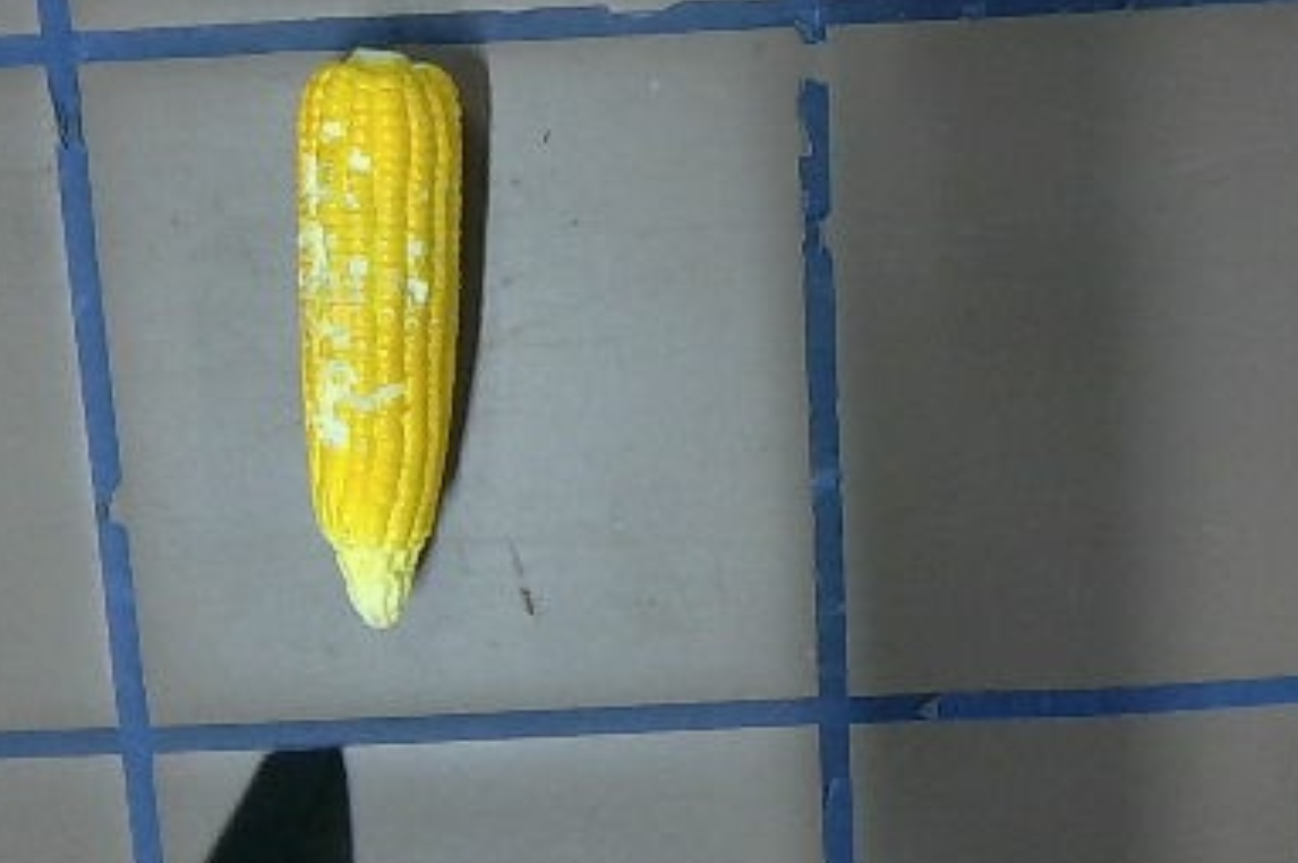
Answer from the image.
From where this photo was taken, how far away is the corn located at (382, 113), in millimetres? Maybe 459 mm.
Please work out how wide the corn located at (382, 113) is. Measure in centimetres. About 4.5 cm, judging by the image.
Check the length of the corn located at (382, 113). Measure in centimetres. Looks like 18.2 cm.
